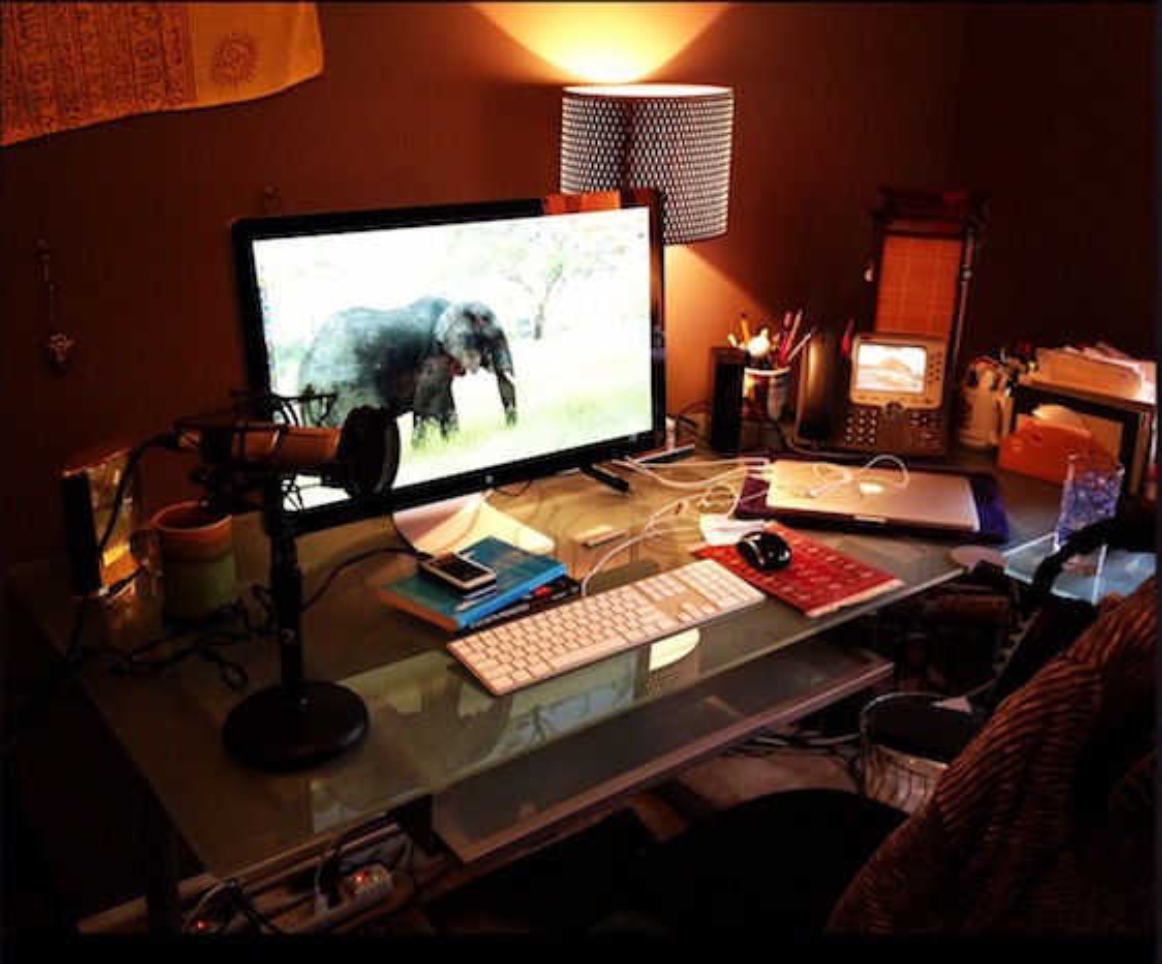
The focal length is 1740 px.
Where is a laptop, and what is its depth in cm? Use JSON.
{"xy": [871, 497], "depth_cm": 251.6}
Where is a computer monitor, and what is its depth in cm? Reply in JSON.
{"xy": [462, 346], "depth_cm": 224.8}
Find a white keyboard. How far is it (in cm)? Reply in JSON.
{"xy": [602, 625], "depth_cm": 213.0}
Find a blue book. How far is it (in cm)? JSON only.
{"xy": [470, 611], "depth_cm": 213.6}
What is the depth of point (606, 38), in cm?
265.3
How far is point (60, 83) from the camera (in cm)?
214.6
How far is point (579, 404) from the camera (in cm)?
238.8
